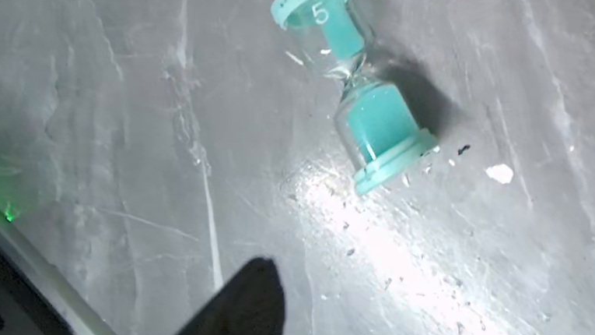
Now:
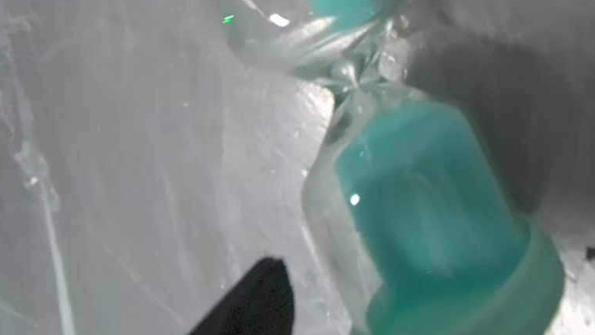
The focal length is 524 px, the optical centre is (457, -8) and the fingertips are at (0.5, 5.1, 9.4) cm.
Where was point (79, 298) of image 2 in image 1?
[219, 220]
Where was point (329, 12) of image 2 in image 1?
[339, 49]
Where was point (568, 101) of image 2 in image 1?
[445, 84]
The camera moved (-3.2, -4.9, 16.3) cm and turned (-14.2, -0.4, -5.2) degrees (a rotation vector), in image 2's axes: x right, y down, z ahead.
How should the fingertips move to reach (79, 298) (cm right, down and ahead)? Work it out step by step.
In image 1: (219, 220)
Lens distortion: small
Corrected for the turn = (219, 220) rotated by (14.2, 0.4, 5.2) degrees = (226, 57)
Disparity in y = 57 - 298 = -241 px
Pixels from centre = 57 - (-8) = 65 px
Depth = (focal length * move down - pixels from centre * move ahead) / disparity = (524 * (-4.9) - 65 * 16.3) / (-241) = (-2567.6 - 1059.5) / (-241) = -3627.1 / (-241) = 15.1 cm
Right of the camera ~ -11.0 cm
Down from the camera ~ 8.3 cm
Offset = (right, down, depth) - fingertips = (-11.0, 8.3, 15.1) - (0.5, 5.1, 9.4) = (-11.5, 3.2, 5.7) cm
Would the fingertips close on that exact spot? no
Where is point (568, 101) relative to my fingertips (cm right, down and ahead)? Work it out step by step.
In image 1: (445, 84)
Lens distortion: small
Corrected for the turn = (445, 84) rotated by (14.2, 0.4, 5.2) degrees = (446, -48)
Disparity in y = -48 - 101 = -149 px
Pixels from centre = -48 - (-8) = -40 px
Depth = (focal length * move down - pixels from centre * move ahead) / disparity = (524 * (-4.9) - (-40) * 16.3) / (-149) = (-2567.6 - (-652)) / (-149) = -1915.6 / (-149) = 12.9 cm
Right of the camera ~ 2.7 cm
Down from the camera ~ 2.5 cm
Offset = (right, down, depth) - fingertips = (2.7, 2.5, 12.9) - (0.5, 5.1, 9.4) = (2.2, -2.6, 3.5) cm
Would the fingertips close on that exact spot? no
